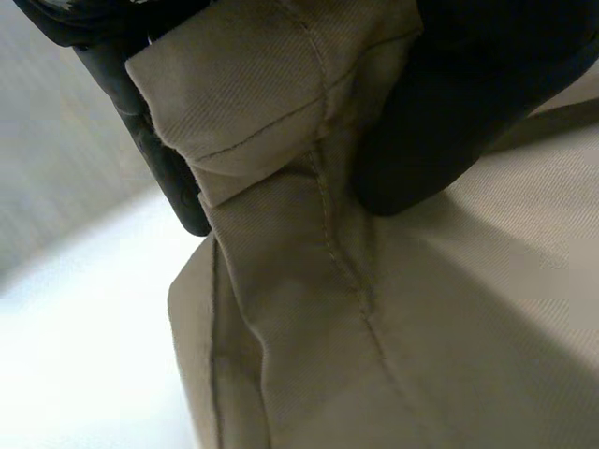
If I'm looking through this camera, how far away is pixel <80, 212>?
about 57.7 cm
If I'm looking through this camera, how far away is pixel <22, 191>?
about 53.5 cm
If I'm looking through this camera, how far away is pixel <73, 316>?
about 38.4 cm
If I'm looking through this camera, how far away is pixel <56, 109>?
about 51.4 cm
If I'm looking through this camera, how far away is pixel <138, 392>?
about 27.0 cm
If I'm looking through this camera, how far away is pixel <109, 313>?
about 35.9 cm
